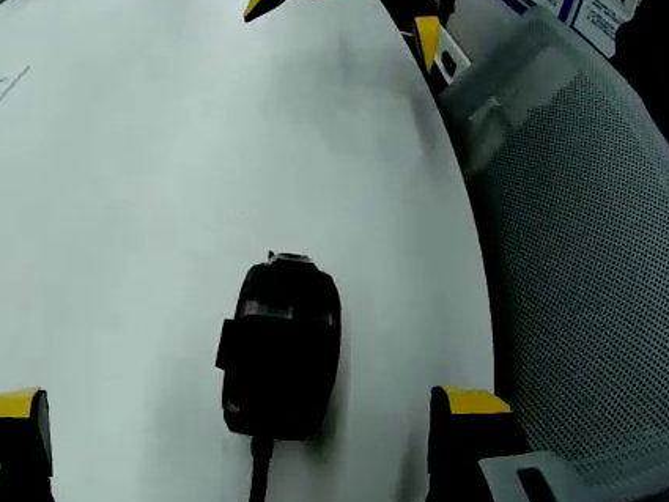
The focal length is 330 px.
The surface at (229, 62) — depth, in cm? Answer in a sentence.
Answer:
The surface at (229, 62) appears at a camera distance of 33.6 centimetres.
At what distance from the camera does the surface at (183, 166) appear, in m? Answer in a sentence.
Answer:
The depth of the surface at (183, 166) is 0.251 metres.
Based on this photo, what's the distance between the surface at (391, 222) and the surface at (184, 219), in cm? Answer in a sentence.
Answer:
From the surface at (391, 222) to the surface at (184, 219) it is 16.0 centimetres.
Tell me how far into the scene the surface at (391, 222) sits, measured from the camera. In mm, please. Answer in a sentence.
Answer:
The surface at (391, 222) lies at roughly 267 millimetres from the camera.
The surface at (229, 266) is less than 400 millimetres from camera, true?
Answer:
Yes
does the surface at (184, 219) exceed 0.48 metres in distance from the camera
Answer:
No
